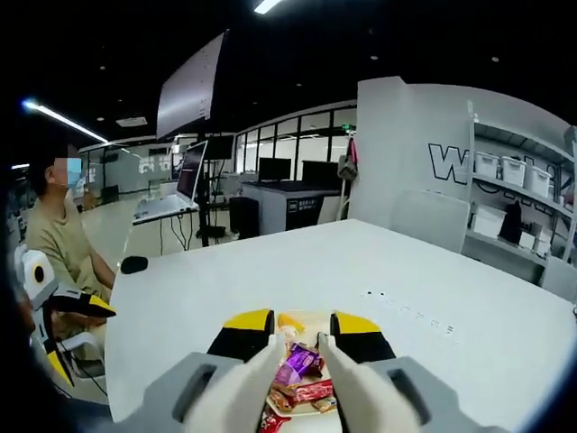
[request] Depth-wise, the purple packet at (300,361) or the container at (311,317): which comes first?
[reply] I'd say the purple packet.
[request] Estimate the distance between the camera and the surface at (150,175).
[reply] 13.6 ft, roughly.
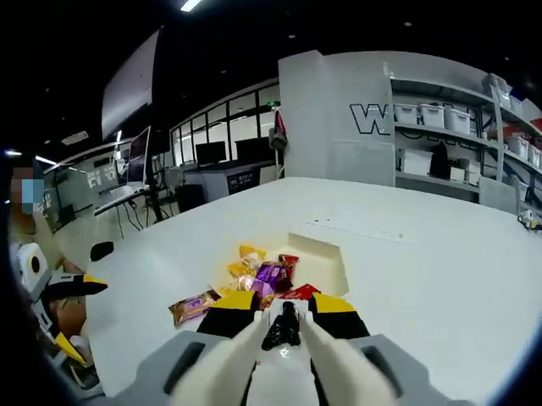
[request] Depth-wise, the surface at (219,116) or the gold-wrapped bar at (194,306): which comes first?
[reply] I'd say the gold-wrapped bar at (194,306).
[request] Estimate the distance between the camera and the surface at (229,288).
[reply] 0.8 ft, roughly.
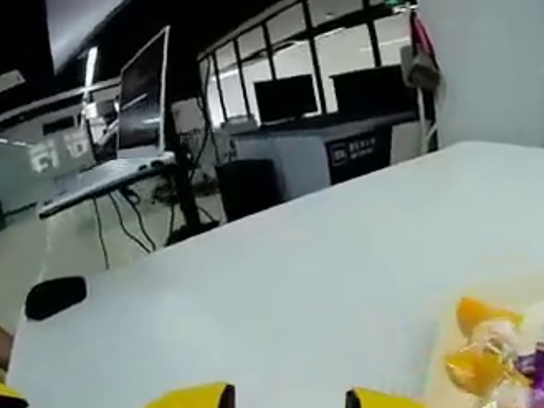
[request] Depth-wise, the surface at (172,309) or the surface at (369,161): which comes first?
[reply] I'd say the surface at (172,309).
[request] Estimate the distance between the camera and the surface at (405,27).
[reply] 10.0 ft, roughly.
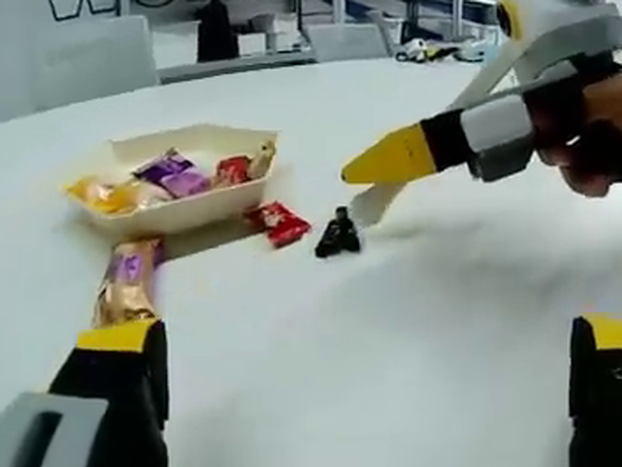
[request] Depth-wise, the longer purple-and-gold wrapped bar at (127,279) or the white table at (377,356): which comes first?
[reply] I'd say the white table.
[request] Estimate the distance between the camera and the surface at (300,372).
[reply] 0.5 ft, roughly.
